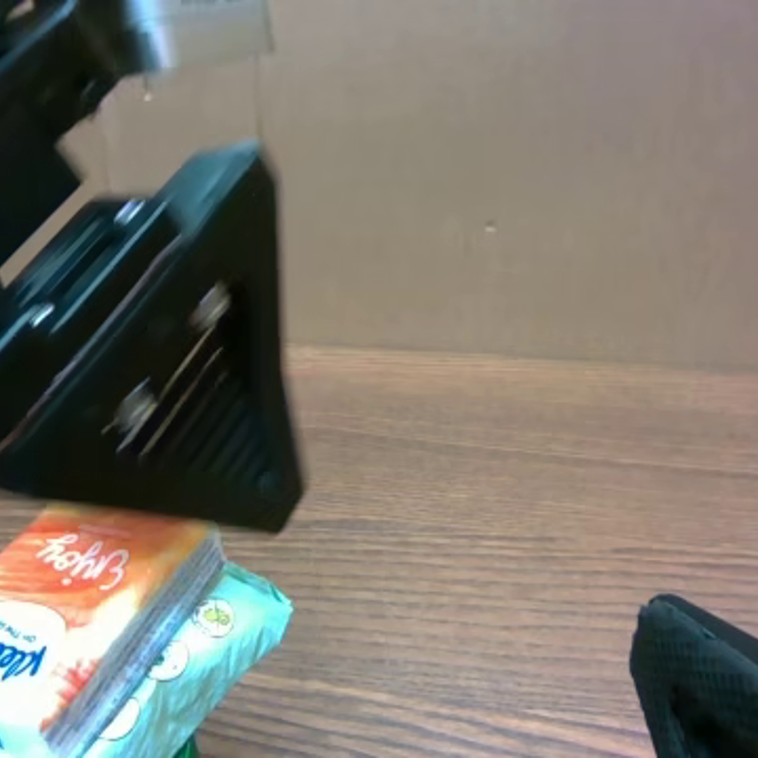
Own-frame vertical fingertip shift toward the pale green plastic packet = down
the pale green plastic packet along-axis distance ahead of gripper (mm) = 76
fingertip-to-pale green plastic packet lateral offset (mm) = left: 24
